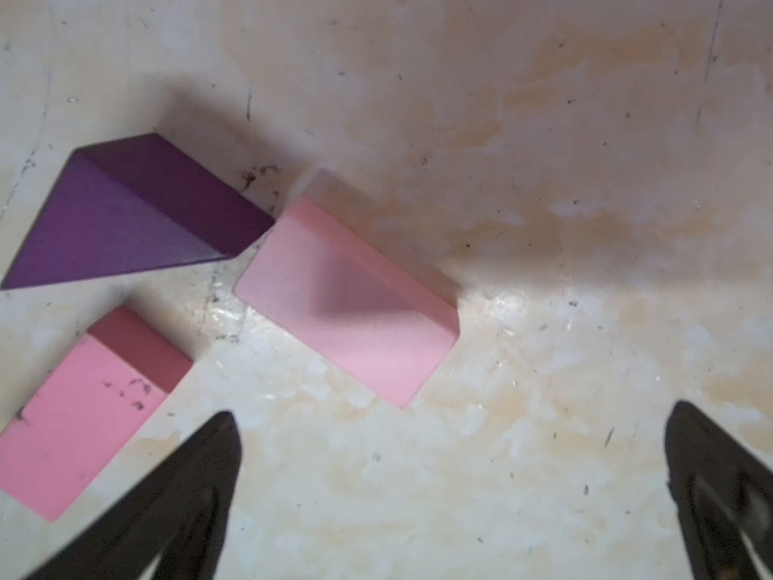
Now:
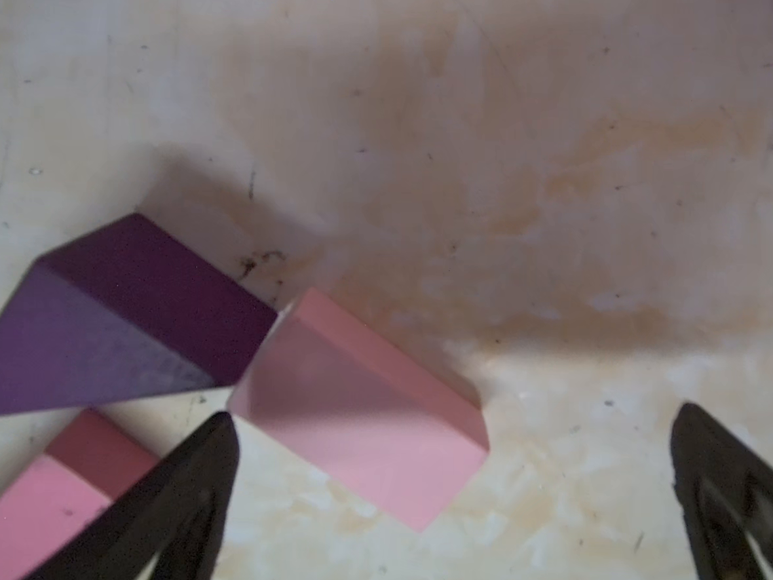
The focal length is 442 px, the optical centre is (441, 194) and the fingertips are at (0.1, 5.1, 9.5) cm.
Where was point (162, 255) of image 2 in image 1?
[177, 165]
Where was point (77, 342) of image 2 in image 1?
[109, 222]
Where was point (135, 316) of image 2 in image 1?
[155, 202]
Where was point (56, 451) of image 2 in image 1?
[96, 332]
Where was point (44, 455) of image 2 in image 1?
[86, 334]
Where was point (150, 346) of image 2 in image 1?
[169, 226]
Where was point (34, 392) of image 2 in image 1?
[78, 265]
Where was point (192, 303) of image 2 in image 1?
[201, 201]
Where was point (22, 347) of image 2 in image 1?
[65, 226]
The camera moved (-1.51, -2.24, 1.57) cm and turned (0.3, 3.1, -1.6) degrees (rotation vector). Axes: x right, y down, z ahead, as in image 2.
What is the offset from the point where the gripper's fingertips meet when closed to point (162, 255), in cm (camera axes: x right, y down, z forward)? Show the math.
Match in image 1: (177, 165)
Lens distortion: small, but non-square pixels can throw off triangulation
Depth by eye ≈ 10.2 cm
Right of the camera = (x - centre x) × depth / focal length = (162 - 441) × 10.2 / 442 = -6.4 cm
Down from the camera = (y - centre y) × depth / focal length = (255 - 194) × 10.2 / 442 = 1.4 cm
Offset = (right, down, depth) - fingertips = (-6.4, 1.4, 10.2) - (0.1, 5.1, 9.5) = (-6.5, -3.7, 0.7) cm
Between the fingers? no
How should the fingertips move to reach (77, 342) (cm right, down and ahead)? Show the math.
Match in image 1: (109, 222)
Lens distortion: small
With the camera's turn undone = (109, 222) rotated by (-0.3, -3.1, 1.6) degrees = (69, 216)
Parallax in y = 216 - 342 = -126 px
Pixels from centre = 216 - 194 = 22 px
Depth = (focal length × move down - pixels from centre × move ahead) / parallax = (442 × (-2.24) - 22 × 1.57) / (-126) = (-990.08 - 34.54) / (-126) = -1024.62 / (-126) = 8.1 cm
Right of the camera ≈ -6.7 cm
Down from the camera ≈ 2.5 cm
Offset = (right, down, depth) - fingertips = (-6.7, 2.5, 8.1) - (0.1, 5.1, 9.5) = (-6.8, -2.6, -1.4) cm
Between the fingers? no
